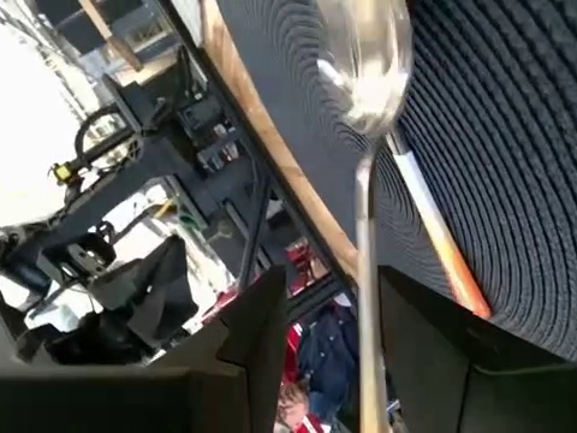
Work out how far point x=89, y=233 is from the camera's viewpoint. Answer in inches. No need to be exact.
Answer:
23 in from the camera.
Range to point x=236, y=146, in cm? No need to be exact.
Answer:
The depth is 62 cm.
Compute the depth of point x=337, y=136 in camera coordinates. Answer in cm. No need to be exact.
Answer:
The depth is 22 cm.
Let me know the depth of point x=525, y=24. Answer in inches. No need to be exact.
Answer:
It's about 3 in away.
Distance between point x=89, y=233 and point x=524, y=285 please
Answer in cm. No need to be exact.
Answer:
About 58 cm, straight-line.
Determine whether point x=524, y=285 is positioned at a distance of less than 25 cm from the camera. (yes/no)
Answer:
yes
